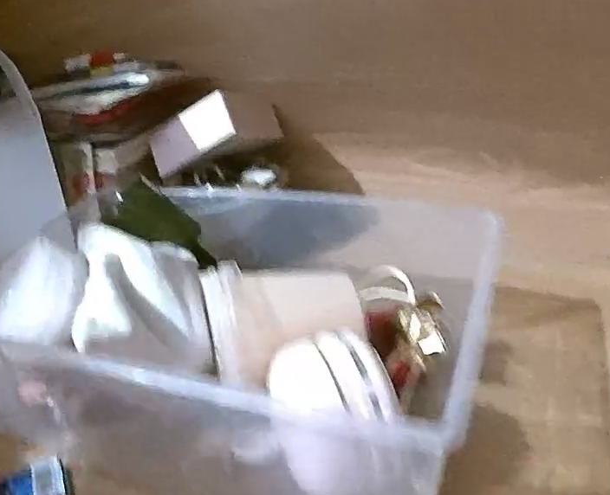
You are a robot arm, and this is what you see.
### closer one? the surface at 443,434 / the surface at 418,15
surface at 443,434

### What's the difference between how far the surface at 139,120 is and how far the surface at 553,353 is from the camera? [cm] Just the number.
10.2

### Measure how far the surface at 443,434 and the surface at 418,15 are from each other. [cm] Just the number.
30.6

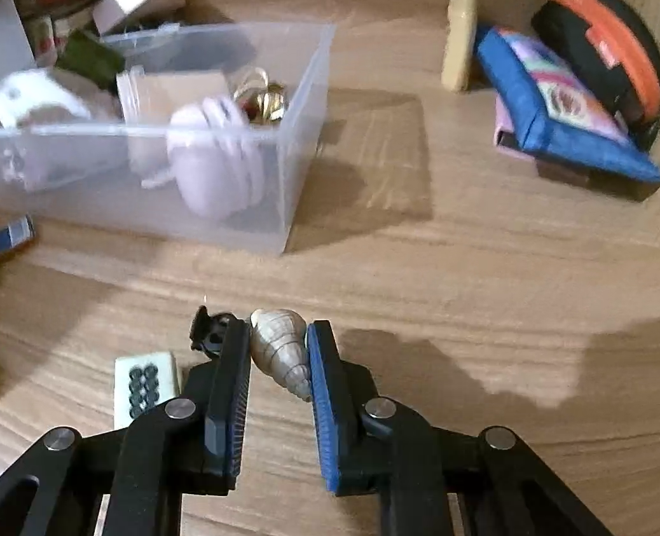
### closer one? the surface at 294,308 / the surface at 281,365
surface at 281,365

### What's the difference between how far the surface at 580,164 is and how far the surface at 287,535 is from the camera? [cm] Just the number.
9.6

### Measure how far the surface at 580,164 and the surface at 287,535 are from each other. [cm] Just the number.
25.1

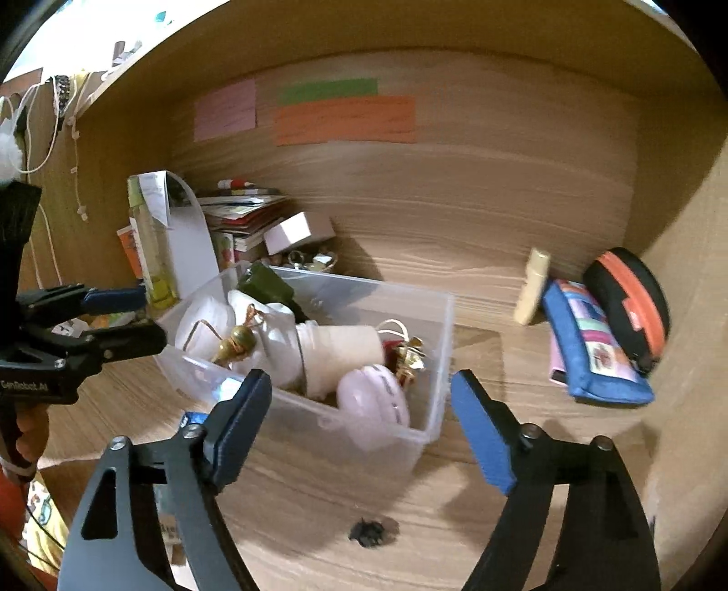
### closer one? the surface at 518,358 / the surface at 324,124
surface at 518,358

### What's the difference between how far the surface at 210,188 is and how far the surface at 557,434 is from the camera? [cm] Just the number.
23.4

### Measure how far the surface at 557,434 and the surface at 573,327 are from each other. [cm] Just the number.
10.8

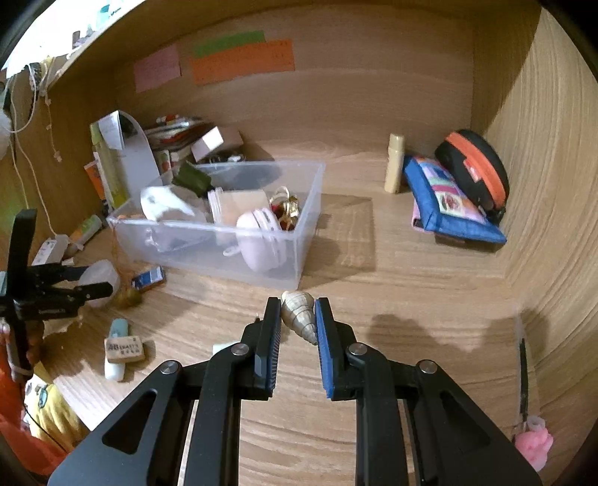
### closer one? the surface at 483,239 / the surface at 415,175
surface at 483,239

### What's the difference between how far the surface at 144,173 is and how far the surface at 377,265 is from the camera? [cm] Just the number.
11.2

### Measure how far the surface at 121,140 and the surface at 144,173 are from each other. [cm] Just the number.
10.1

